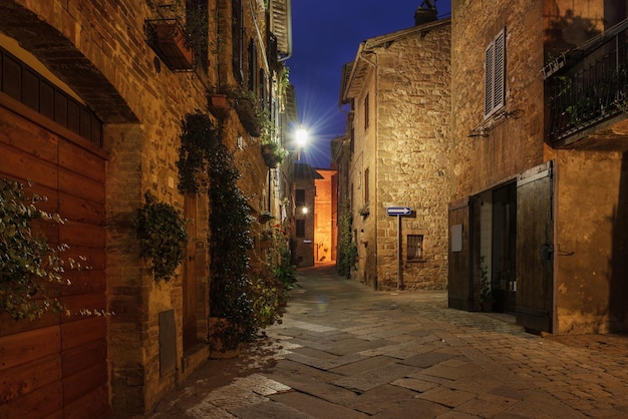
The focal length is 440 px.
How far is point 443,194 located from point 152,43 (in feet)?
38.9

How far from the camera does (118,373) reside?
3.64 metres

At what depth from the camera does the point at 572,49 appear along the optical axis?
6312mm

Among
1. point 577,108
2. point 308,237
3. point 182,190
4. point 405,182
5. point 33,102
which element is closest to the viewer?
point 33,102

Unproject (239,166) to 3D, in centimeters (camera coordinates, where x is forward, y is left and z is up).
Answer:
(720, 121, 69)

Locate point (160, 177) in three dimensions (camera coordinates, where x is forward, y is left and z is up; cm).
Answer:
(409, 142, 29)

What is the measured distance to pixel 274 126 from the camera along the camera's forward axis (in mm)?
11812

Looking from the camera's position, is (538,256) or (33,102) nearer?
(33,102)

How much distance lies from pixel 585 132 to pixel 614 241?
1.82 meters

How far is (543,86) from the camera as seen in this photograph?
6.57m

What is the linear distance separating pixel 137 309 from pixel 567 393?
3.83 m

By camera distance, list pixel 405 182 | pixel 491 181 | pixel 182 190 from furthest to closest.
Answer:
pixel 405 182, pixel 491 181, pixel 182 190

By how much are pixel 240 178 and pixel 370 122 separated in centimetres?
952

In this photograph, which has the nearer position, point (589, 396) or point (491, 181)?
point (589, 396)

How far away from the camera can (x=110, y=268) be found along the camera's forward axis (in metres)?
3.67

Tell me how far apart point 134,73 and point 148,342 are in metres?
2.24

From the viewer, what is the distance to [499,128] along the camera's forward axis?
26.3 feet

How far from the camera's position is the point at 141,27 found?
3.80 m

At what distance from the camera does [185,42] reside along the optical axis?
13.8 ft

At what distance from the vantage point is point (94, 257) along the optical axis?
349cm

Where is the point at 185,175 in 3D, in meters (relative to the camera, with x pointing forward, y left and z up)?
(4.67, 1.36, 0.35)

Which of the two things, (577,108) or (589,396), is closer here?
(589,396)

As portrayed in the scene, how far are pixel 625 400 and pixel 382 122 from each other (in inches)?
448
